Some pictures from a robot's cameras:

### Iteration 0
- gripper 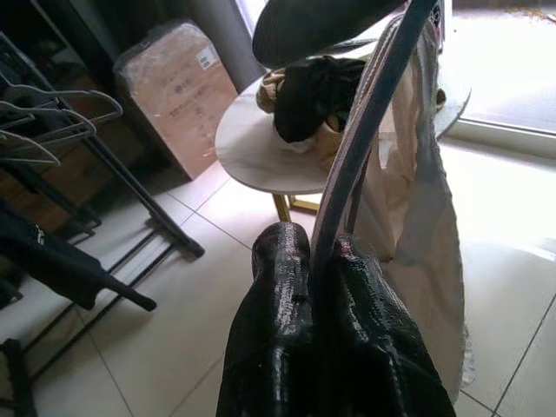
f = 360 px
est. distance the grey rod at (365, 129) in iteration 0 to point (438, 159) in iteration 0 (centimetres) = 10.1

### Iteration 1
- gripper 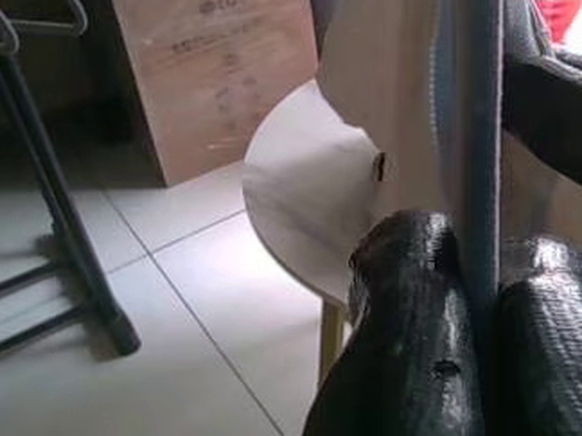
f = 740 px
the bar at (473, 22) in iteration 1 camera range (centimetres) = 7.6
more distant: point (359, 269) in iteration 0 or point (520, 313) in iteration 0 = point (520, 313) in iteration 0
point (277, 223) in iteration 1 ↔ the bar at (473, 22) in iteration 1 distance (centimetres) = 67.9
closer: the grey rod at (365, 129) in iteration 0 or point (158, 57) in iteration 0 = grey rod at (365, 129) in iteration 0
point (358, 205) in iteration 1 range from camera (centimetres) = 75.5
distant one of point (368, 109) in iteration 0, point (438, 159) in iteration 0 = point (438, 159) in iteration 0
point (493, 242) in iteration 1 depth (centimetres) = 8.0
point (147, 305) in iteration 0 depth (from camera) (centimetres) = 104.7
